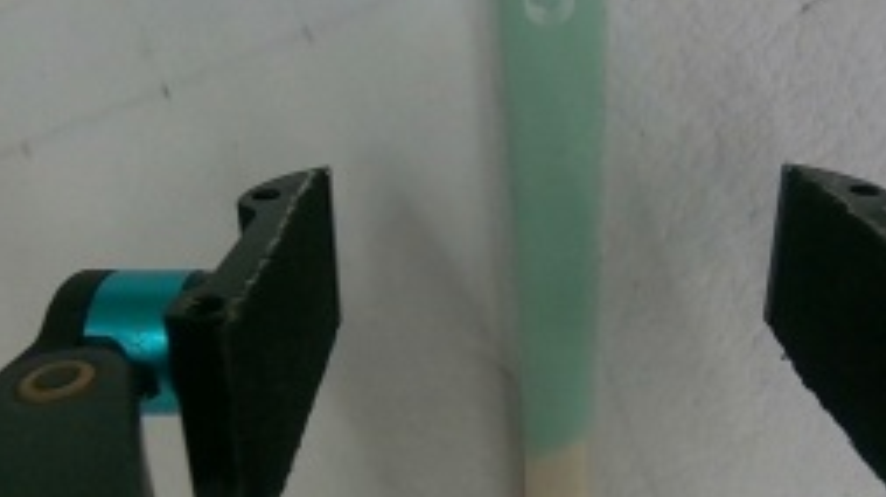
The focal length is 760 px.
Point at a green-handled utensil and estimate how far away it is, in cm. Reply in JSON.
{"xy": [551, 124], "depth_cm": 11.6}
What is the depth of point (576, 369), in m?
0.120
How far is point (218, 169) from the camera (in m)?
0.118
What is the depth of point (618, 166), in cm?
11.8
